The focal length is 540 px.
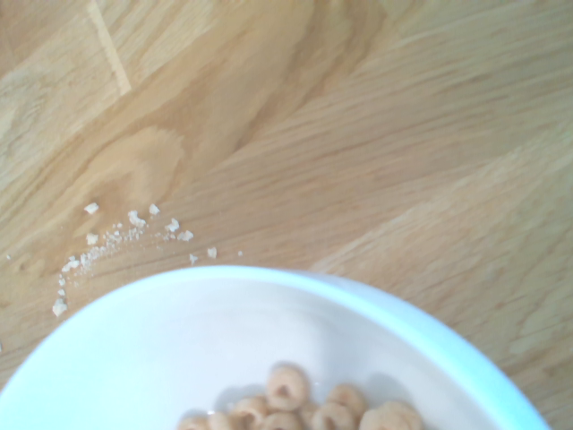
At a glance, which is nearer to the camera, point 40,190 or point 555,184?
point 555,184

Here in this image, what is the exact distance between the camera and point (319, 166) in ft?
0.61

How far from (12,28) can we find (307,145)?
0.531ft

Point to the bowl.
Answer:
(225, 340)

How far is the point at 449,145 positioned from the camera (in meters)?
0.17

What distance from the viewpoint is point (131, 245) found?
0.21m

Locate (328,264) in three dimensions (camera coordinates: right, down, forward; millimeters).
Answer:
(13, 18, 181)

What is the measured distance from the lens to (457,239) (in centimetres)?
16.6

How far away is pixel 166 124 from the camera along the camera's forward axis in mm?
214

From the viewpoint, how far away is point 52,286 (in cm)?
22.6

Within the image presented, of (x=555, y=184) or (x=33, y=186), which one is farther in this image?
(x=33, y=186)

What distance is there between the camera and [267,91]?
19.8 cm

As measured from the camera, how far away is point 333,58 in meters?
0.19

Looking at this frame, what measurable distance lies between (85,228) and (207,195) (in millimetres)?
58

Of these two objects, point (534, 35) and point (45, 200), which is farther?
point (45, 200)

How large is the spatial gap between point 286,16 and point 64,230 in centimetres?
12.4

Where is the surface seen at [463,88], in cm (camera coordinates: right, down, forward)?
(5.5, -3.8, 17.0)

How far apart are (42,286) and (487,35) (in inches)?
7.63
